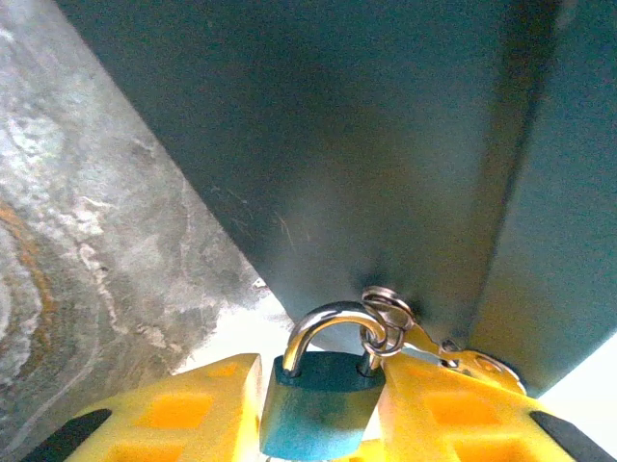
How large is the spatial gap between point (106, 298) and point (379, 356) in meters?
0.056

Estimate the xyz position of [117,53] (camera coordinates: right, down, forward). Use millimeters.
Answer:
(-29, -26, 55)

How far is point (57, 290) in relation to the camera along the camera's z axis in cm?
6.2

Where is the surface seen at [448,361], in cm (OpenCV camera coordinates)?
(3.1, 2.9, 8.5)

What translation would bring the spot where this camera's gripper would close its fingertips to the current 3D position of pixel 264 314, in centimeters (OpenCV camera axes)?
(-1.7, -0.8, 3.0)

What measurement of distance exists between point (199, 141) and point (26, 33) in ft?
0.087

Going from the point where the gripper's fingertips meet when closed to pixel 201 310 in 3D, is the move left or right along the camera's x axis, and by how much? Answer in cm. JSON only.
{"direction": "left", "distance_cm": 3.0}

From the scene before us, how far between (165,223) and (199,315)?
29mm

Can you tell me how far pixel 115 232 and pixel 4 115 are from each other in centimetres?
2.5

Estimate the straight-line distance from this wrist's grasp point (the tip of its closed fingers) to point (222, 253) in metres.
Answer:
0.038

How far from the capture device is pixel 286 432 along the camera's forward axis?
8.3 cm

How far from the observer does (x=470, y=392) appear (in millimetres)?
69

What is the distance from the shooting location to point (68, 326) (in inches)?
2.60

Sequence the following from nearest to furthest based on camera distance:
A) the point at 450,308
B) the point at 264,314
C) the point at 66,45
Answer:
1. the point at 66,45
2. the point at 450,308
3. the point at 264,314

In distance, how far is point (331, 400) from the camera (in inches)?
3.13

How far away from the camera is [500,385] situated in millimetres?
82

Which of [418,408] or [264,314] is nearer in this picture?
[418,408]

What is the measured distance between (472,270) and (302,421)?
0.049m

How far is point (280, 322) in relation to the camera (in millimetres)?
134

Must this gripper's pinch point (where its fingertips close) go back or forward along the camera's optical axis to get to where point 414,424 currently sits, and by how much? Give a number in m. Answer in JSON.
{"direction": "back", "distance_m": 0.034}

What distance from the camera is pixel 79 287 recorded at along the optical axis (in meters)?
0.066

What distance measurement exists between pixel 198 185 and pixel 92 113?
0.081ft

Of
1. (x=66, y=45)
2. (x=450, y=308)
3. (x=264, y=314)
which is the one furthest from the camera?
(x=264, y=314)

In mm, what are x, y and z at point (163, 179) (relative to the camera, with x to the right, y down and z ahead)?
(-29, -10, 74)

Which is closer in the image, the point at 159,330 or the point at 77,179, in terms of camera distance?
the point at 77,179

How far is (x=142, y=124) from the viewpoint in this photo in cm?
6.7
